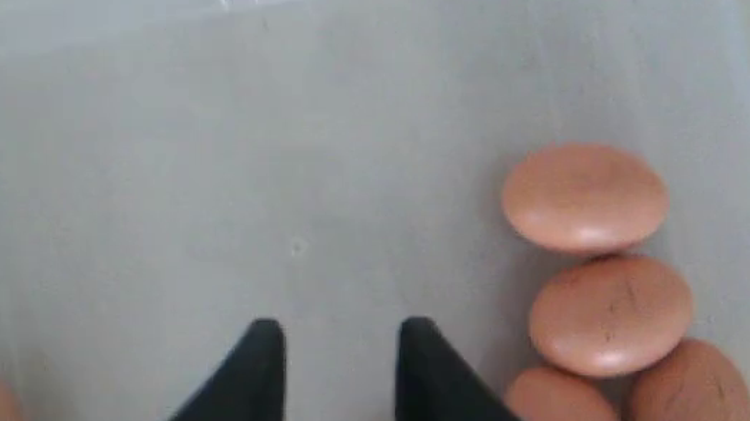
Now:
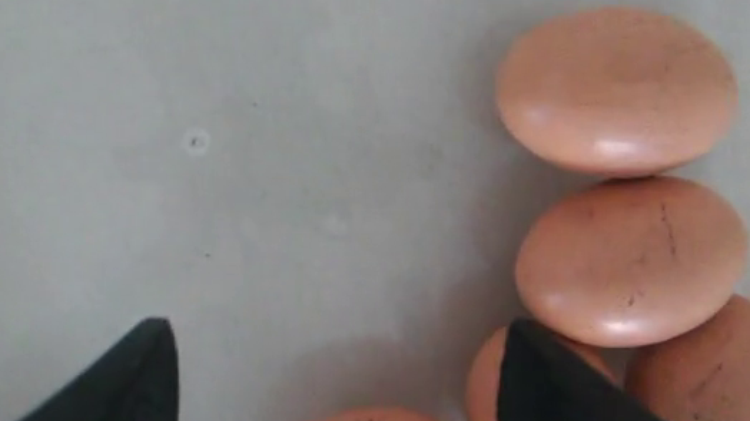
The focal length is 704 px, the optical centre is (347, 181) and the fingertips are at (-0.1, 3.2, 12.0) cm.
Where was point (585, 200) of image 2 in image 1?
[571, 273]
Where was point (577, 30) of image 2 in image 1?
[552, 160]
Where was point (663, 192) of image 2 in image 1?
[624, 263]
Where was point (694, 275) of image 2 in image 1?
[651, 317]
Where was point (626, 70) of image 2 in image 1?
[589, 182]
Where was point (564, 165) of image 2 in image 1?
[555, 248]
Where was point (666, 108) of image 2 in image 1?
[619, 204]
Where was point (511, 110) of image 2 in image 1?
[514, 215]
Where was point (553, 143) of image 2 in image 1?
[545, 234]
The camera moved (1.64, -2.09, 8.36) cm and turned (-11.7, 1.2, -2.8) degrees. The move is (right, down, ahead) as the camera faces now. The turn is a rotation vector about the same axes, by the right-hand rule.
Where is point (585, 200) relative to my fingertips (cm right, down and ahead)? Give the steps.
Same point in image 1: (571, 273)
Lens distortion: small
With the camera's turn undone = (571, 273) rotated by (11.7, -1.2, 2.8) degrees = (552, 139)
Disparity in y = 139 − 200 = -61 px
Pixels from centre = 139 − 181 = -42 px
Depth = (focal length × move down − pixels from centre × move ahead) / disparity = (704 × (-2.09) − (-42) × 8.36) / (-61) = (-1471.36 − (-351.12)) / (-61) = -1120.24 / (-61) = 18.4 cm
Right of the camera = (x − centre x) × depth / focal length = (585 − 347) × 18.4 / 704 = 6.2 cm
Down from the camera = (y − centre y) × depth / focal length = (200 − 181) × 18.4 / 704 = 0.5 cm
From the fingertips = (right, down, depth) − fingertips = (6.2, 0.5, 18.4) − (-0.1, 3.2, 12.0) = (6.3, -2.7, 6.4) cm
Between the fingers? no
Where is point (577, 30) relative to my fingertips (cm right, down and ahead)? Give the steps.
Same point in image 1: (552, 160)
Lens distortion: small
With the camera's turn undone = (552, 160) rotated by (11.7, -1.2, 2.8) degrees = (546, 24)
Disparity in x = 546 − 577 = -31 px
Pixels from centre = 546 − 347 = 199 px
Depth = (focal length × move right − pixels from centre × move ahead) / disparity = (704 × 1.64 − 199 × 8.36) / (-31) = (1154.56 − 1663.64) / (-31) = -509.08 / (-31) = 16.4 cm
Right of the camera = (x − centre x) × depth / focal length = (577 − 347) × 16.4 / 704 = 5.4 cm
Down from the camera = (y − centre y) × depth / focal length = (30 − 181) × 16.4 / 704 = -3.5 cm
From the fingertips = (right, down, depth) − fingertips = (5.4, -3.5, 16.4) − (-0.1, 3.2, 12.0) = (5.5, -6.7, 4.4) cm
Between the fingers? no
